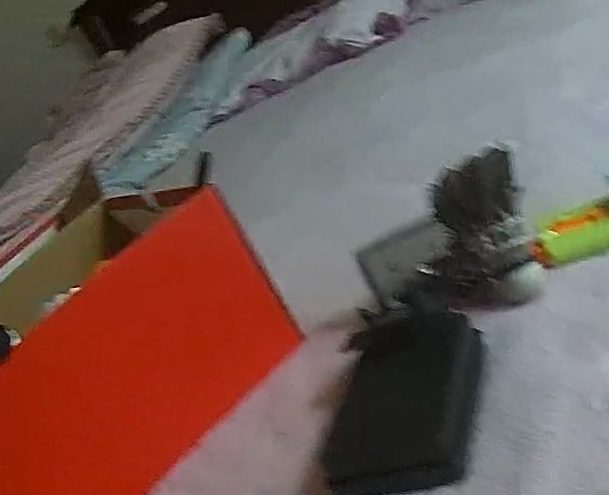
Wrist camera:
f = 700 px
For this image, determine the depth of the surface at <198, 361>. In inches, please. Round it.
16
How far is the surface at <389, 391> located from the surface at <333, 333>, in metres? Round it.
0.13
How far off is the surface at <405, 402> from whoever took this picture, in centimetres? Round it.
30
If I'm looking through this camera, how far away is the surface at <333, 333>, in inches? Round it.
17
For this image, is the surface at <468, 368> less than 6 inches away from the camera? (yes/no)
No
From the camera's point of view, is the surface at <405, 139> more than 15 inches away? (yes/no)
Yes
